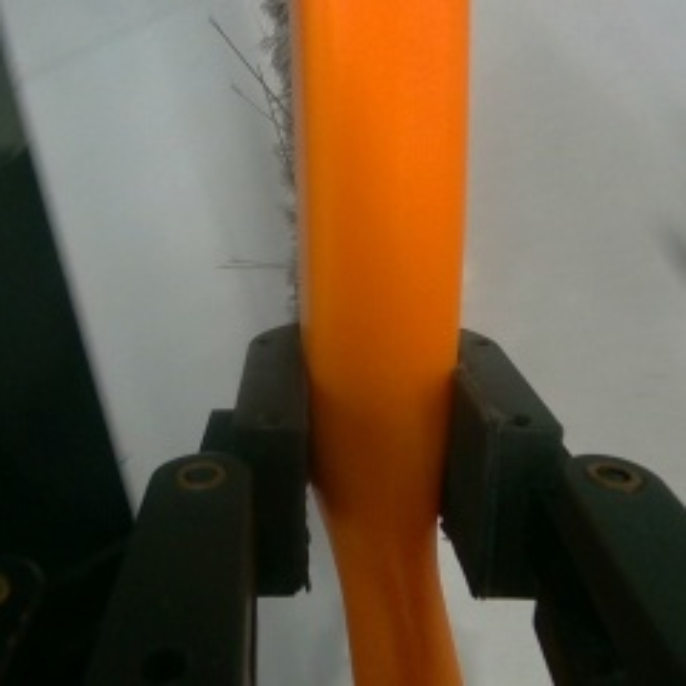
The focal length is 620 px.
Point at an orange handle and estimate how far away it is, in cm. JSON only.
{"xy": [384, 50], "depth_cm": 7.7}
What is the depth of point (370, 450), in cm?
8.9
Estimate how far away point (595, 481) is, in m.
0.071
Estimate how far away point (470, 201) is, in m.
0.196
